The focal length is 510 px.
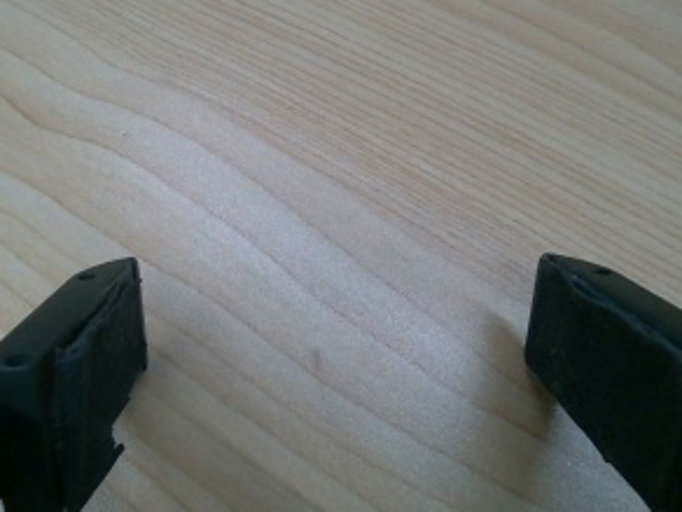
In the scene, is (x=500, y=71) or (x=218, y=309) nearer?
(x=218, y=309)

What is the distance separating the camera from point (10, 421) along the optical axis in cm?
5.5

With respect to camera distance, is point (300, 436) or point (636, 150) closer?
point (300, 436)

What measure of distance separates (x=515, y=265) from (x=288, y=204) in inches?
2.11

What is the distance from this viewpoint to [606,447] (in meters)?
0.075

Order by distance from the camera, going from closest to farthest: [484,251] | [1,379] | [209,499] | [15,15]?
[1,379]
[209,499]
[484,251]
[15,15]

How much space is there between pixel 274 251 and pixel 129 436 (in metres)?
0.048

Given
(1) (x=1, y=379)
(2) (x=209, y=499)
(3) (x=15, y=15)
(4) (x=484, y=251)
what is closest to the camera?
(1) (x=1, y=379)

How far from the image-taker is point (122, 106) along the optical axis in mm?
131

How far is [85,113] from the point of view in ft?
0.423

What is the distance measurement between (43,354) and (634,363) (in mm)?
73

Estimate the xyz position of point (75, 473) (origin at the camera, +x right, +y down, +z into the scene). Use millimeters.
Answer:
(-33, 27, 60)

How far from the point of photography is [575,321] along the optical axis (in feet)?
0.264

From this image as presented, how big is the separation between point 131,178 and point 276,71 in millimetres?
52

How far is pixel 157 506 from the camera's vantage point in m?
0.088

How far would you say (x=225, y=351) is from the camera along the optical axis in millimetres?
103

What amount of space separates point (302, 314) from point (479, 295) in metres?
0.039

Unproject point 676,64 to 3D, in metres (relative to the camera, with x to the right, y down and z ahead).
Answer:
(0.097, -0.056, 0.156)

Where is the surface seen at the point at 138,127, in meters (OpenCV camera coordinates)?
(-0.053, -0.034, 0.128)

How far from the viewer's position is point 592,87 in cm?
14.8

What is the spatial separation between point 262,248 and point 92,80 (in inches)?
2.87

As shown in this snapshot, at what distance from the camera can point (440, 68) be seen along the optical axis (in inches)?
5.80

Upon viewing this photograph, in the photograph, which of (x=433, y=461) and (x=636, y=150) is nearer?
(x=433, y=461)
